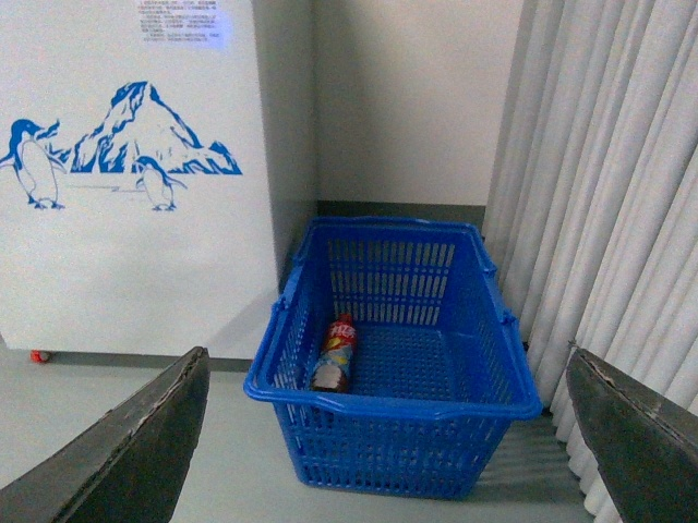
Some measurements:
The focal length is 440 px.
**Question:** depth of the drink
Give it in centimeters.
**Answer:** 80.6

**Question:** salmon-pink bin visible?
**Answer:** No

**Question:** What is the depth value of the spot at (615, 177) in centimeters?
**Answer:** 51.8

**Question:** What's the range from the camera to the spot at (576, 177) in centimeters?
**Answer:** 61.7

